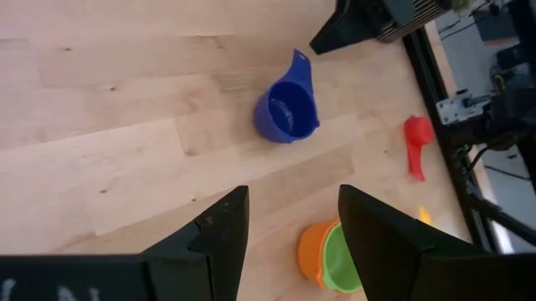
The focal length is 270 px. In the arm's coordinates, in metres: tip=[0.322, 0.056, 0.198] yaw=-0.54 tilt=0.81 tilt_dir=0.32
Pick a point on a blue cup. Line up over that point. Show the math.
Blue cup: pixel (286, 115)
Where the gripper would land: (167, 210)
Offset right in the picture ≈ 0.142 m
Offset up in the picture ≈ 0.128 m
Picture right, in the arm's axes = (cos(yaw), sin(yaw)) = (cos(-0.54), sin(-0.54)) = (0.858, -0.514)
Picture up, in the arm's axes = (-sin(yaw), cos(yaw)) = (0.514, 0.858)
Move = offset right · picture right + offset up · picture up = 0.142 · (0.858, -0.514) + 0.128 · (0.514, 0.858) = (0.188, 0.037) m
Target = tip + move = (0.322, 0.056) + (0.188, 0.037) = (0.510, 0.093) m
Length of the move = √(0.188² + 0.037²) = 0.192 m
Lined up before moving (within 0.02 m)? 0.192 ≥ 0.02, so no
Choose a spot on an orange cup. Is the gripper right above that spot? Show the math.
Orange cup: pixel (315, 233)
Where the gripper would land: (167, 210)
Offset right in the picture ≈ 0.168 m
Offset up in the picture ≈ -0.027 m
Picture right, in the arm's axes = (cos(yaw), sin(yaw)) = (cos(-0.54), sin(-0.54)) = (0.858, -0.514)
Picture up, in the arm's axes = (-sin(yaw), cos(yaw)) = (0.514, 0.858)
Move = offset right · picture right + offset up · picture up = 0.168 · (0.858, -0.514) + (-0.027) · (0.514, 0.858) = (0.130, -0.110) m
Target = tip + move = (0.322, 0.056) + (0.130, -0.110) = (0.452, -0.054) m
Length of the move = √(0.130² + (-0.110)²) = 0.170 m
Lined up (within 0.02 m)? 0.170 ≥ 0.02, so no
